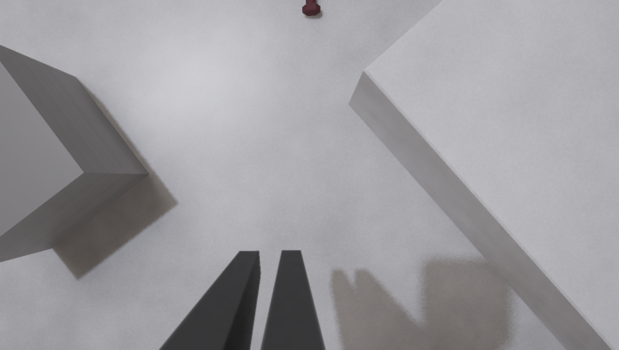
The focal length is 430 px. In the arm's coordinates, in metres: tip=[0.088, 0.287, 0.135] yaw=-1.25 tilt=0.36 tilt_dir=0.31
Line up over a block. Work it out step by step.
Block: pixel (54, 157)
Spot straight below the gripper: (291, 224)
Error right in the image ≈ -0.081 m
Error up in the image ≈ 0.031 m
Image right, in the arm's axes = (cos(yaw), sin(yaw)) = (cos(-1.25), sin(-1.25)) = (0.315, -0.949)
Image up, in the arm's axes = (-sin(yaw), cos(yaw)) = (0.949, 0.315)
Move = error right × image right + error up × image up = -0.081 × (0.315, -0.949) + 0.031 × (0.949, 0.315) = (0.004, 0.087) m
Target = tip + move = (0.088, 0.287) + (0.004, 0.087) = (0.092, 0.374) m
Length of the move = √(0.004² + 0.087²) = 0.087 m
Lined up before moving (within 0.02 m)? 0.087 ≥ 0.02, so no
